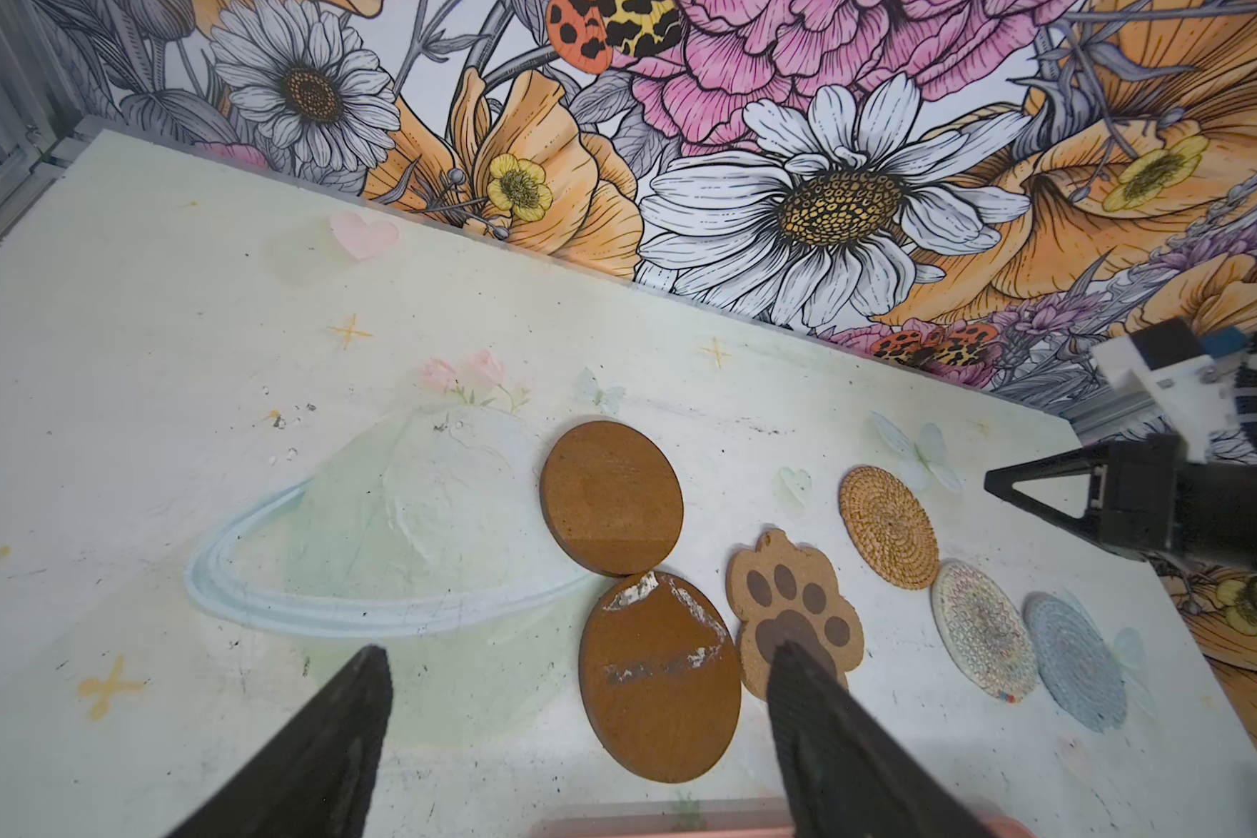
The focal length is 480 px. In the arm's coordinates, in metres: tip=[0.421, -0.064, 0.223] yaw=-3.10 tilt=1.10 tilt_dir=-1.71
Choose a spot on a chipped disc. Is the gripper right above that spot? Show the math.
Chipped disc: at (659, 677)
Going straight down, the gripper lands at: (445, 727)
Offset right in the image: about 0.124 m
Offset up in the image: about 0.024 m
Image right, in the arm's axes = (cos(yaw), sin(yaw)) = (cos(-3.10), sin(-3.10)) = (-0.999, -0.042)
Image up, in the arm's axes = (-sin(yaw), cos(yaw)) = (0.042, -0.999)
Move = offset right * image right + offset up * image up = 0.124 * (-0.999, -0.042) + 0.024 * (0.042, -0.999) = (-0.123, -0.029) m
Target = tip + move = (0.421, -0.064) + (-0.123, -0.029) = (0.298, -0.093) m
Length of the move = sqrt((-0.123)^2 + (-0.029)^2) = 0.126 m
Lined up (within 0.02 m)? 0.126 >= 0.02, so no
